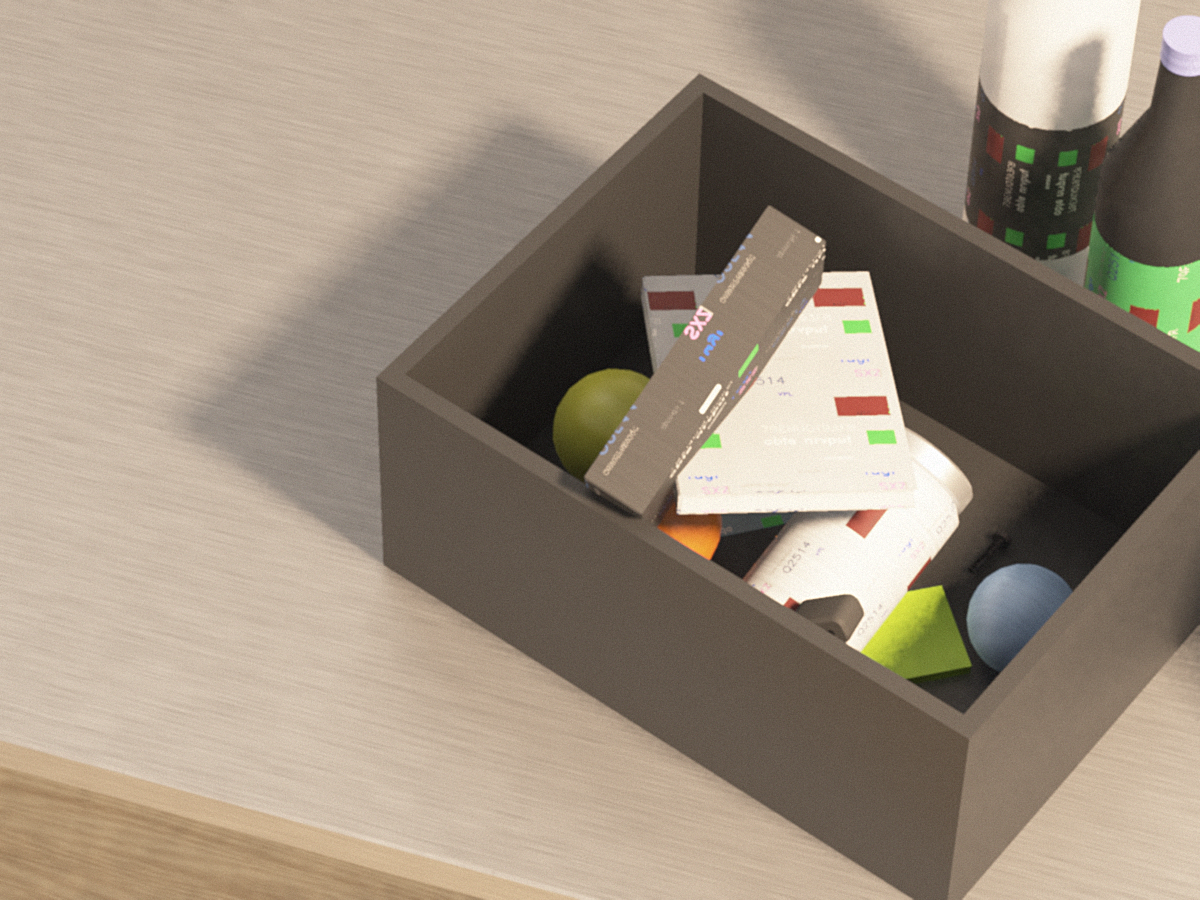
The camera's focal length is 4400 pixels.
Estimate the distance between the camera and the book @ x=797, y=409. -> ~2.46 metres.
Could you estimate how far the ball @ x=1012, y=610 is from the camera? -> ~2.48 metres.
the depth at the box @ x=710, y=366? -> ~2.39 metres.
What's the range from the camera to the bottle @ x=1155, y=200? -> ~2.50 metres.
